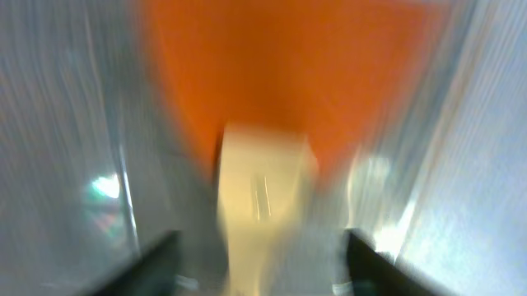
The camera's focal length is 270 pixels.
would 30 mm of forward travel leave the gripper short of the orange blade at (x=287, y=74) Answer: yes
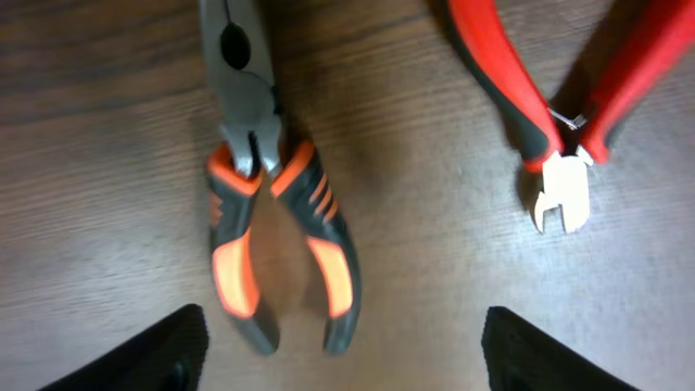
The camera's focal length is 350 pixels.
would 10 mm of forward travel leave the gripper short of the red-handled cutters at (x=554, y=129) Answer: yes
